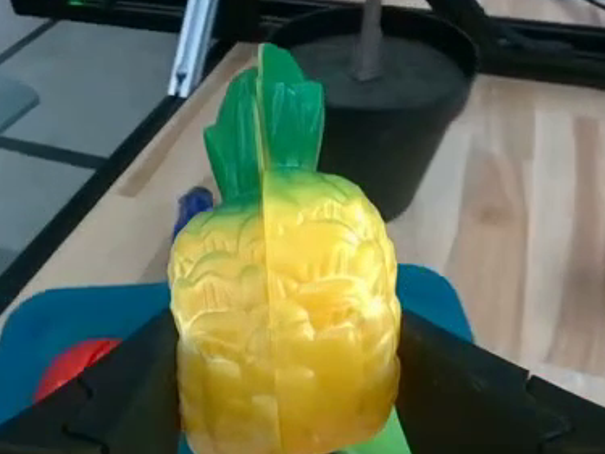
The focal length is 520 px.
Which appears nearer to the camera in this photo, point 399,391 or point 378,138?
point 399,391

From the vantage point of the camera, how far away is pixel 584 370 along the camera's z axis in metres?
0.27

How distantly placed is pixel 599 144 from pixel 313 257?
38.1cm

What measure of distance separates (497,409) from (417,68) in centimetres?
26.6

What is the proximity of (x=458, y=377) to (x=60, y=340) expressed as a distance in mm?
194

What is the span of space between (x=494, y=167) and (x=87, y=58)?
2330 mm

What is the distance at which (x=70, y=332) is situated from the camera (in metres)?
0.22

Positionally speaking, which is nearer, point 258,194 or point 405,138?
point 258,194

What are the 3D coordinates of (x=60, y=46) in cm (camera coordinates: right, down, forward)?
(-114.6, -85.7, 240.3)

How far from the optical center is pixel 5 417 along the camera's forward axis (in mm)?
186

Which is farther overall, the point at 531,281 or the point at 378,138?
the point at 531,281

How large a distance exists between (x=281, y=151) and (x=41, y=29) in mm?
2949

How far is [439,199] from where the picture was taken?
35.9cm

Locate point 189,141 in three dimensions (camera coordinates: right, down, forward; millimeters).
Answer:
(-88, -66, 404)

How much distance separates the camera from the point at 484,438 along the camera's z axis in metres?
0.07

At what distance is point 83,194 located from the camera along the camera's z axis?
359 mm

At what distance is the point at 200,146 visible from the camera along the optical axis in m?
0.40

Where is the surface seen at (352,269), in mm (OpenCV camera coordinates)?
(8, 7, 91)

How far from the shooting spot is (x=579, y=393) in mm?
262

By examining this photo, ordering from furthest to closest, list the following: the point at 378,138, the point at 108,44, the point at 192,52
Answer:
the point at 108,44
the point at 192,52
the point at 378,138

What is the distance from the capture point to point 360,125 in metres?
0.27

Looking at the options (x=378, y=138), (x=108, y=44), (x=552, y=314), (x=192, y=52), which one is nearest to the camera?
(x=378, y=138)

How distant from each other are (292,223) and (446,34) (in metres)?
0.27
